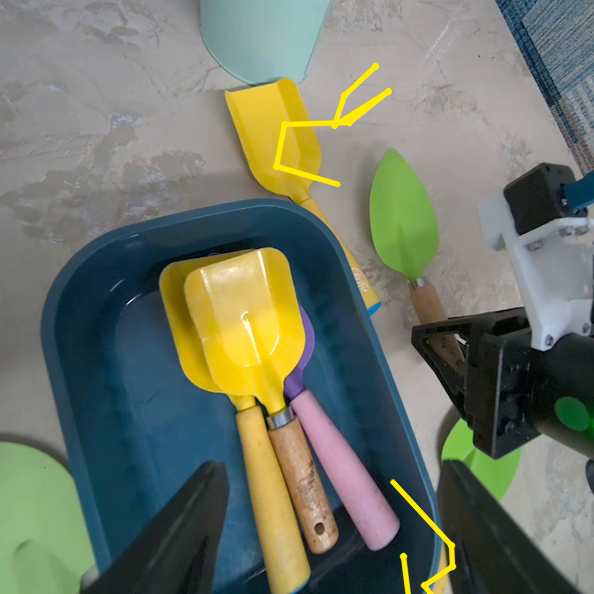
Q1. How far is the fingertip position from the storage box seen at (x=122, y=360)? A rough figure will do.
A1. 18 cm

